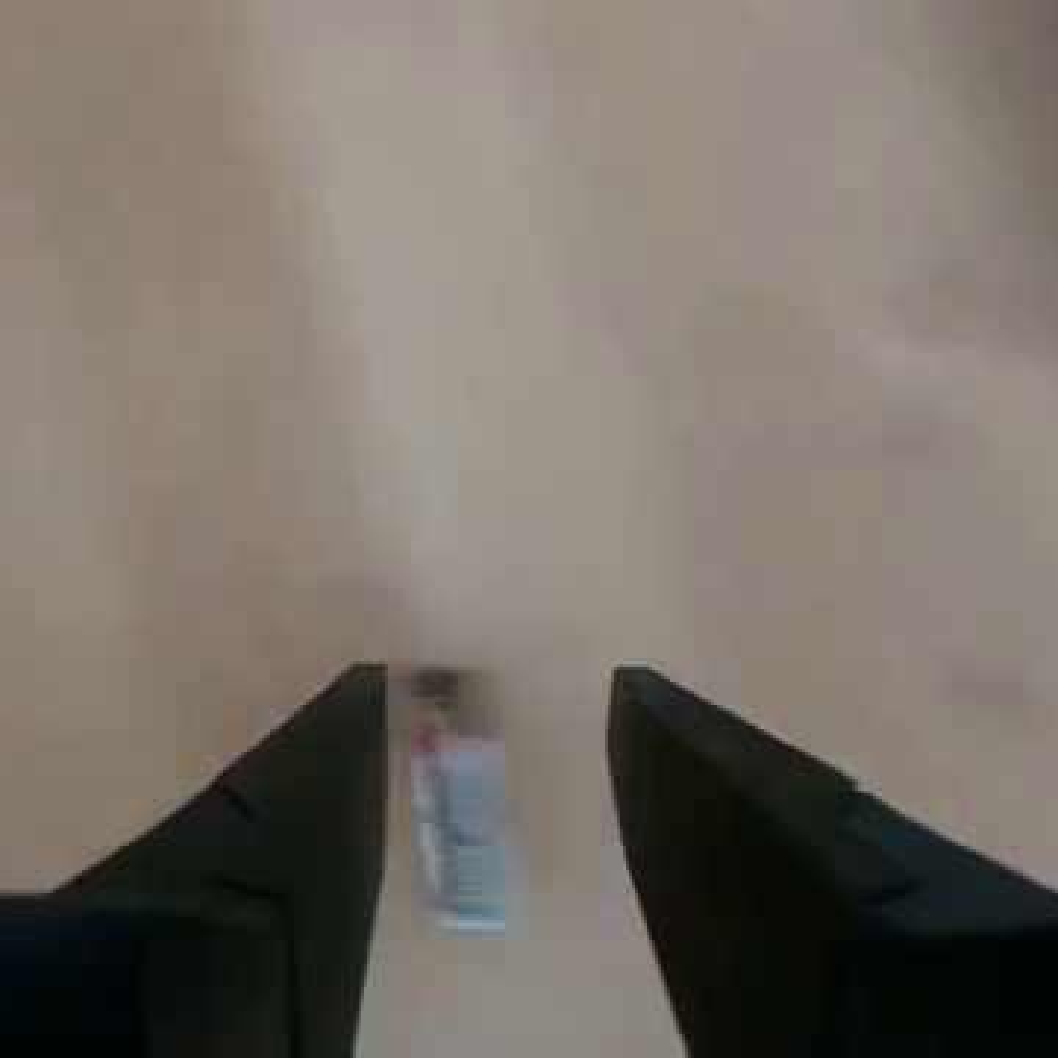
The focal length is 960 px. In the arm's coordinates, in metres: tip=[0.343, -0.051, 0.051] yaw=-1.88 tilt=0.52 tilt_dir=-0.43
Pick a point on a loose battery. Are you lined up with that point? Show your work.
Loose battery: at (459, 833)
Going straight down, the gripper lands at: (456, 692)
Offset right in the image ≈ 0.001 m
Offset up in the image ≈ -0.024 m
Image right, in the arm's axes = (cos(yaw), sin(yaw)) = (cos(-1.88), sin(-1.88)) = (-0.304, -0.953)
Image up, in the arm's axes = (-sin(yaw), cos(yaw)) = (0.953, -0.304)
Move = offset right * image right + offset up * image up = 0.001 * (-0.304, -0.953) + (-0.024) * (0.953, -0.304) = (-0.023, 0.006) m
New position = tip + move = (0.343, -0.051) + (-0.023, 0.006) = (0.320, -0.045) m
Distance to move = sqrt((-0.023)^2 + 0.006^2) = 0.024 m
Lined up (within 0.02 m)? 0.024 >= 0.02, so no
